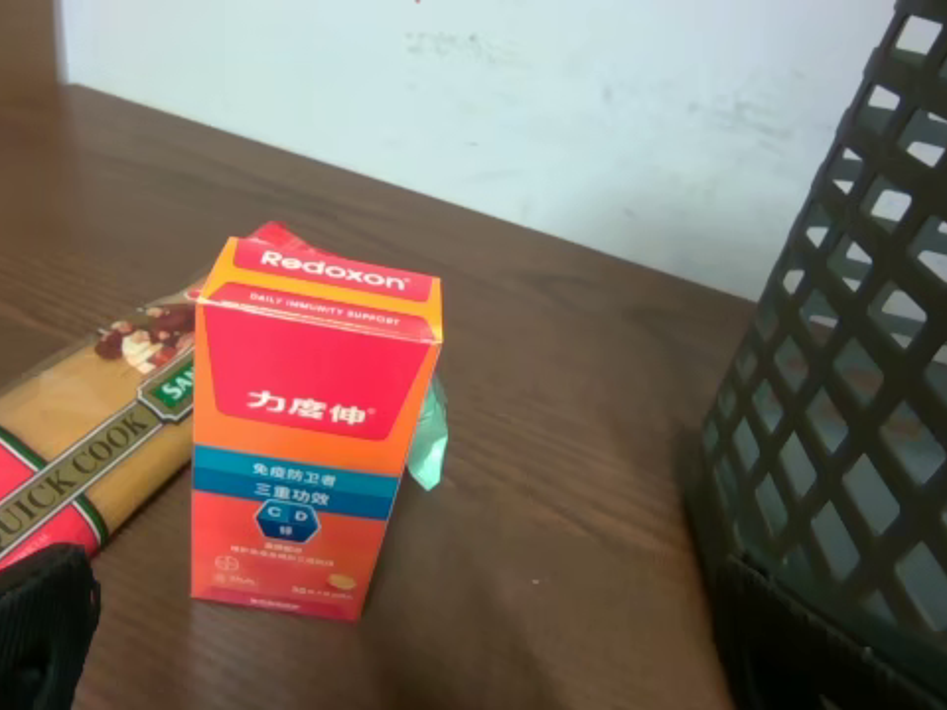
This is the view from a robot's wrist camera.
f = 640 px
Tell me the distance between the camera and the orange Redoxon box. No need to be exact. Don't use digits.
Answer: One hundred seventy-seven millimetres
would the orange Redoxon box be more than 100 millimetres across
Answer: No
